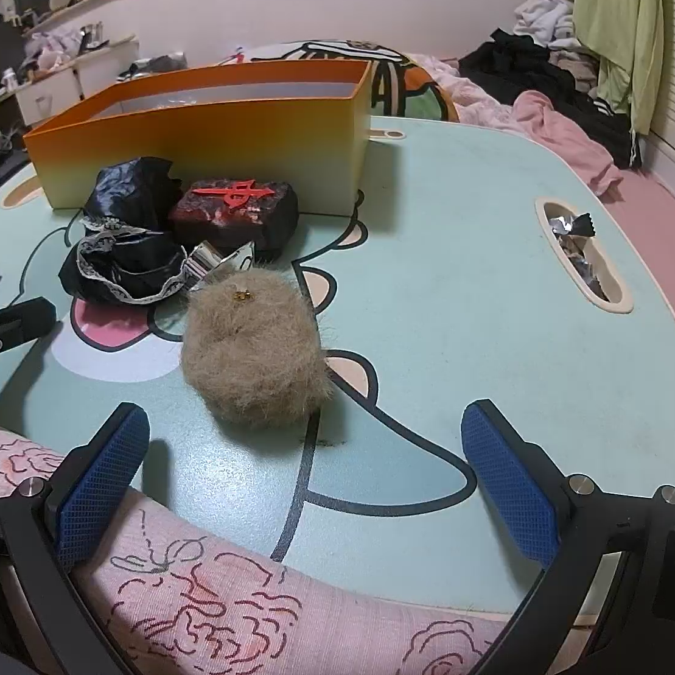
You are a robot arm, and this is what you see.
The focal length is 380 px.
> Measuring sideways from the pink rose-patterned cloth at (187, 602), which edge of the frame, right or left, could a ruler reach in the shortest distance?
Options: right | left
left
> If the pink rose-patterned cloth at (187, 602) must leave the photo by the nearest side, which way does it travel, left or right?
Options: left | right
left
